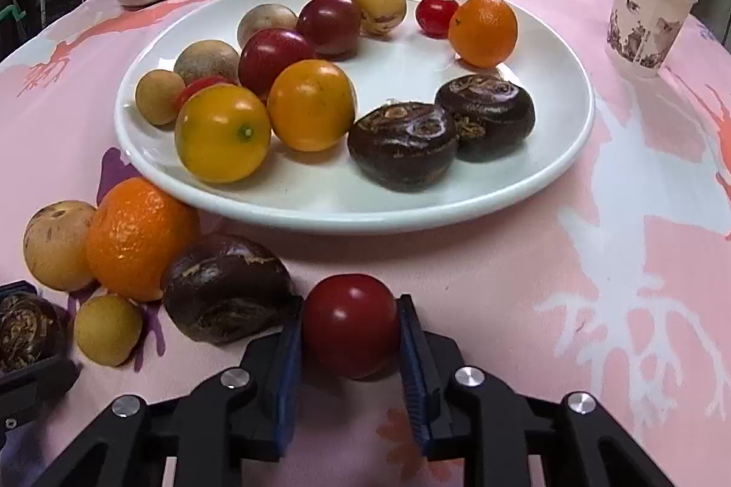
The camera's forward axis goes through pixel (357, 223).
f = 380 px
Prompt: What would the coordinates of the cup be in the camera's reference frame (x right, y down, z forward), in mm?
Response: (213, -140, 181)

